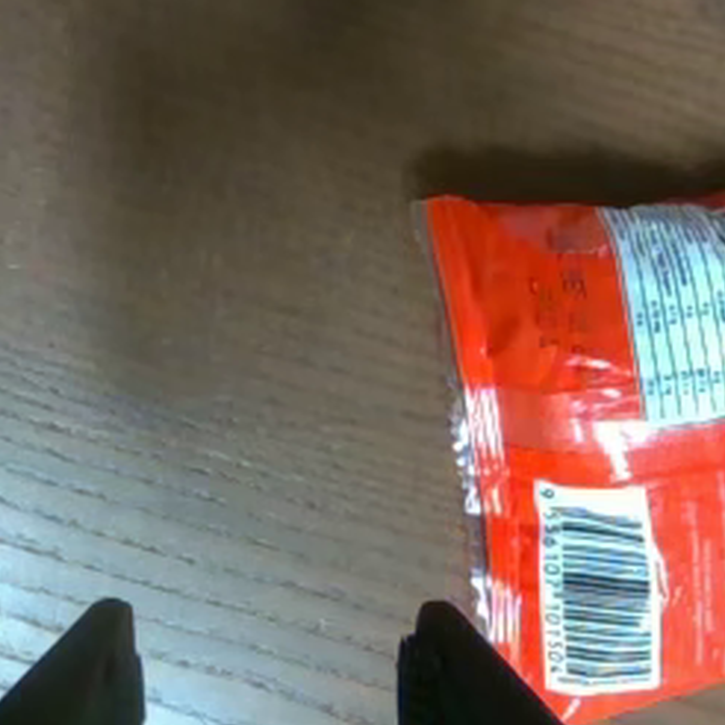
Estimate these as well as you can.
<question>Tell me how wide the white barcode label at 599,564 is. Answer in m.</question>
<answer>0.022 m</answer>
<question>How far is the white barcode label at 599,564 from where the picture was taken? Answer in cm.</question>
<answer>18.2 cm</answer>
